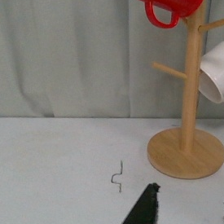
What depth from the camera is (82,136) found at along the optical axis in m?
0.581

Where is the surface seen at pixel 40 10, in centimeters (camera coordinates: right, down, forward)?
(-10.4, -14.9, 50.0)

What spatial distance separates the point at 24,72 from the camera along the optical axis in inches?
22.76

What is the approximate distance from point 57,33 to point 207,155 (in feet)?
0.980

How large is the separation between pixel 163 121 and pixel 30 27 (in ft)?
0.919

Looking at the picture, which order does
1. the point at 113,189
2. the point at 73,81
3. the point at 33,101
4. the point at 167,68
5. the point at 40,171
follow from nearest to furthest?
the point at 167,68
the point at 113,189
the point at 40,171
the point at 73,81
the point at 33,101

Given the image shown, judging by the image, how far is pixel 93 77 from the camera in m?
0.564

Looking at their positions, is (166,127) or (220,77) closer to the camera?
(220,77)

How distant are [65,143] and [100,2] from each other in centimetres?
23.5

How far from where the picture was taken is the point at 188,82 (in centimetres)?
43.7

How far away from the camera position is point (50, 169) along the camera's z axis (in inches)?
20.00

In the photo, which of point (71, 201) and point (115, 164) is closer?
point (71, 201)

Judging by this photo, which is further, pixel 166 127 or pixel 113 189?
pixel 166 127

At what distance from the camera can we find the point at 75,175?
19.38 inches

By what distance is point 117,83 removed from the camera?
0.568 meters

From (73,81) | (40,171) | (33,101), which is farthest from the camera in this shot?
(33,101)

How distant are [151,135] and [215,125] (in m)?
0.124

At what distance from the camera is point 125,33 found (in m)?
0.519

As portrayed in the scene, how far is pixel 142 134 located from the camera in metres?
0.574

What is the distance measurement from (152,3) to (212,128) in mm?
294

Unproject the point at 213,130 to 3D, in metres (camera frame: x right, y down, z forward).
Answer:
(0.185, 0.033, 0.572)

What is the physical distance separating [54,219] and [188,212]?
0.558ft

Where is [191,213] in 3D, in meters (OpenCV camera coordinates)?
(0.103, 0.130, 0.408)
